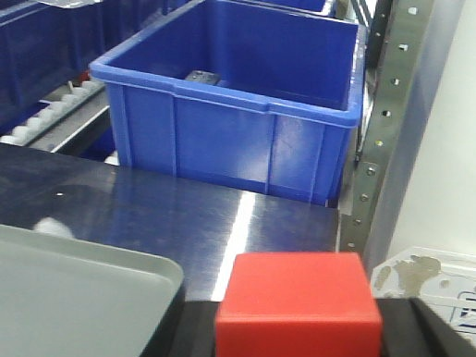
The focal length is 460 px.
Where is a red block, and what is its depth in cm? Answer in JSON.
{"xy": [299, 323], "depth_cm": 8.6}
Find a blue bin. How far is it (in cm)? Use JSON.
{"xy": [268, 131], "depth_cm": 60.1}
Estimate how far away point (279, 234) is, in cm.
55.2
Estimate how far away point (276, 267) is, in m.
0.104
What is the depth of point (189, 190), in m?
0.617
